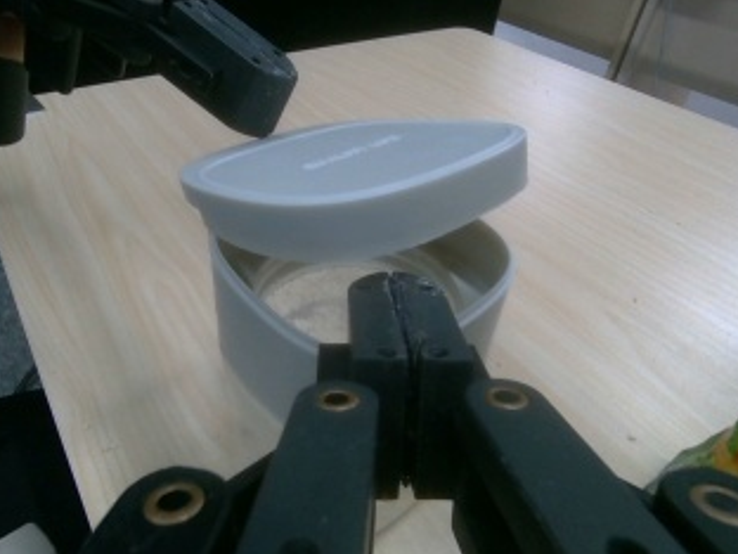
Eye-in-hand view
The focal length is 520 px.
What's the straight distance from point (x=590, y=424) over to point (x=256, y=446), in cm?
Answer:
Roughly 14.2 centimetres.
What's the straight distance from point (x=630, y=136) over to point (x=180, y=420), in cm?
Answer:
Roughly 42.8 centimetres.
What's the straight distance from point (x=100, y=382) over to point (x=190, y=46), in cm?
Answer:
Roughly 15.1 centimetres.
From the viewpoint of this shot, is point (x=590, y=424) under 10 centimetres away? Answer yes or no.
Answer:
no
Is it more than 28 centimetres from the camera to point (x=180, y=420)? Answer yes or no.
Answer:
no
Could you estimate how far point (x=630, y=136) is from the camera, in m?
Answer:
The camera is 0.453 metres from point (x=630, y=136).
